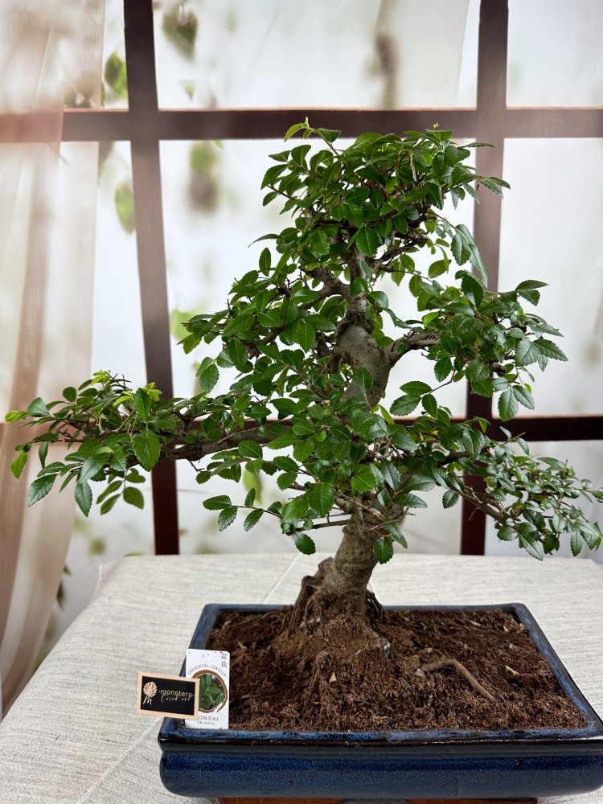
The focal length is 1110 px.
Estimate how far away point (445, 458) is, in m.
0.93
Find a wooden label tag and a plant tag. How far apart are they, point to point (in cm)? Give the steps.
Wooden label tag: at (167, 695), depth ≈ 90.5 cm
Plant tag: at (210, 687), depth ≈ 92.0 cm
Offset in the image plane ≈ 3.4 cm
Depth offset = 92.0 - 90.5 = 1.5 cm
Total distance = √(offset in the image plane² + depth offset²) = √(3.4² + 1.5²) = 3.7 cm
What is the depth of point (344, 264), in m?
0.98
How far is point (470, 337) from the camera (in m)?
0.83
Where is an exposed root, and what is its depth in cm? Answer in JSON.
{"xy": [462, 673], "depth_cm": 95.2}
